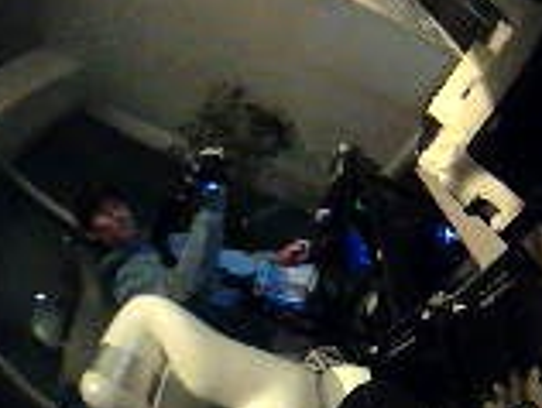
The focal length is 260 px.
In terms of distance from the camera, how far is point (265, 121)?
2.08m

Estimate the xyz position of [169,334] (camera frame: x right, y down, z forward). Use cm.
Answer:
(-12.3, 15.0, 29.3)

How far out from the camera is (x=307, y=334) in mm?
896

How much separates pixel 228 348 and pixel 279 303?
1.773 feet

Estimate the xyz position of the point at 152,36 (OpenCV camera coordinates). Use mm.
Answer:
(-1048, -1255, 1815)

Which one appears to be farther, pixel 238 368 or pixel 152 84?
pixel 152 84

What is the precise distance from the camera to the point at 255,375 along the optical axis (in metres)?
0.28

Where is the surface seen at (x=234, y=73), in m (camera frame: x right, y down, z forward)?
(-0.320, -0.964, 1.869)

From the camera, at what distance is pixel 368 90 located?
5.522 ft

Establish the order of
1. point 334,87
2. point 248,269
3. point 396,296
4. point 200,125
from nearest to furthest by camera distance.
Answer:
1. point 396,296
2. point 248,269
3. point 334,87
4. point 200,125

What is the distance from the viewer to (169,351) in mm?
291

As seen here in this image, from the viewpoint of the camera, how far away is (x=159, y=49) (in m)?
1.89

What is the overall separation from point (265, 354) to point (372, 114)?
1900mm

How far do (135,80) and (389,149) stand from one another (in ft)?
7.73

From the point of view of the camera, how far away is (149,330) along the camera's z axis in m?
0.31

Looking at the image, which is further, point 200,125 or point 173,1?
point 200,125

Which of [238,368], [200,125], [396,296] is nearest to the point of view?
[238,368]

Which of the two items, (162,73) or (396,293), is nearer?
(396,293)

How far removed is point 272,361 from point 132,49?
2515 mm

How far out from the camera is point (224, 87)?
1.97 m

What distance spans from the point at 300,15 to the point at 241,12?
1.364 ft

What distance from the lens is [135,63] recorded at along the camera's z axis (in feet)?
6.68

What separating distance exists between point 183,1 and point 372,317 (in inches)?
85.44
